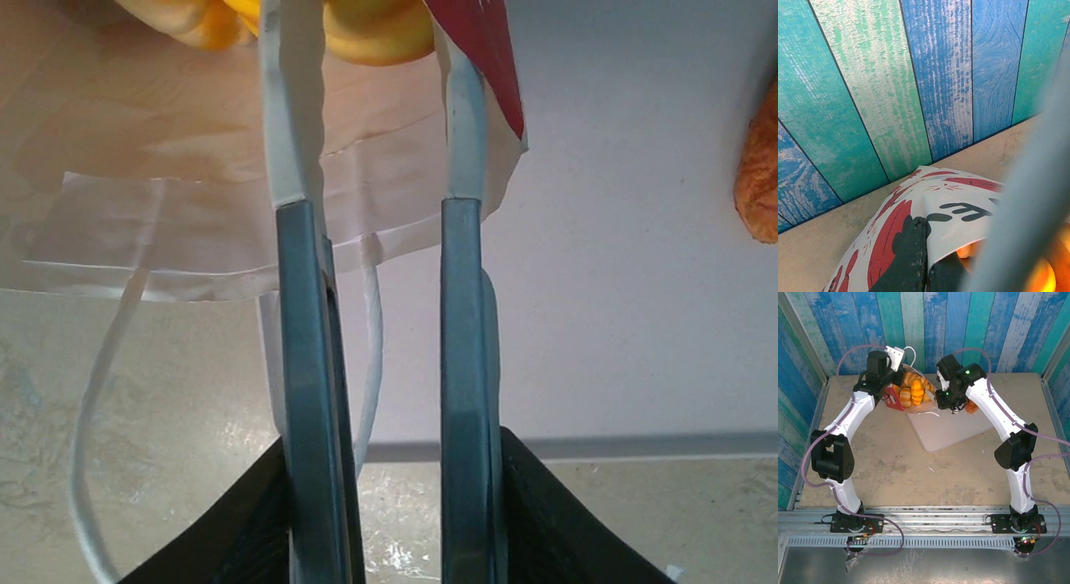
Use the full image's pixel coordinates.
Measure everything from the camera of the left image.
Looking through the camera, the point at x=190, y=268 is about 259 mm away.
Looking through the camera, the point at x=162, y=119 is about 271 mm away.
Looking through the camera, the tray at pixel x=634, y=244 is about 263 mm away.
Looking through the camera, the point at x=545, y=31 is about 260 mm away.
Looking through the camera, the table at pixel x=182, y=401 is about 319 mm away.
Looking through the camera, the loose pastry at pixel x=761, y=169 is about 229 mm away.
